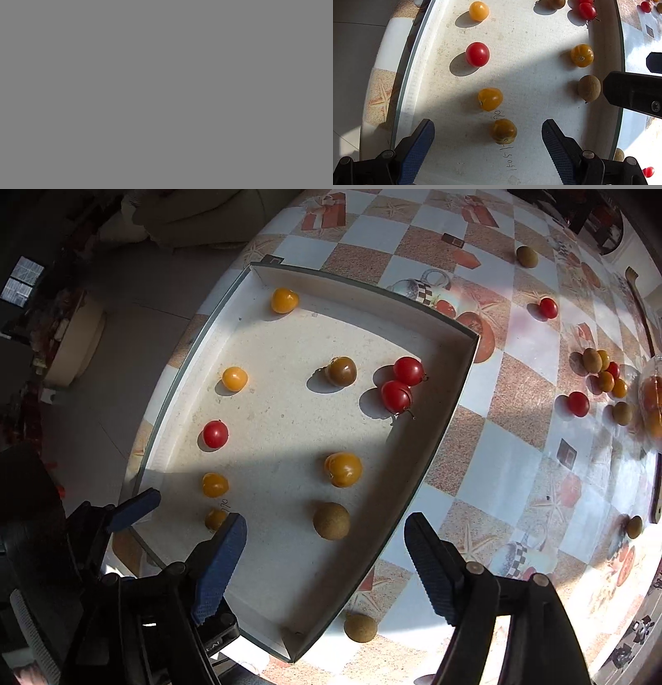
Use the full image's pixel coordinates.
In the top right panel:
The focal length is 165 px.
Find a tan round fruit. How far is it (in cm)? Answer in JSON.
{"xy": [589, 88], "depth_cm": 13.5}
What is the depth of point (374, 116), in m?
0.15
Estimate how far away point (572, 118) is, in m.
0.15
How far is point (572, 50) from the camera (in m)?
0.15
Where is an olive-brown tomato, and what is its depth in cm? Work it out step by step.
Pixel: (504, 131)
Endpoints: (490, 131), (517, 131)
Apparent size = 517 − 490 = 27 px
True size ≈ 2.3 cm
Distance from the camera = focal length × true size ÷ apparent size = 165 × 2.3 ÷ 27 = 14.1 cm
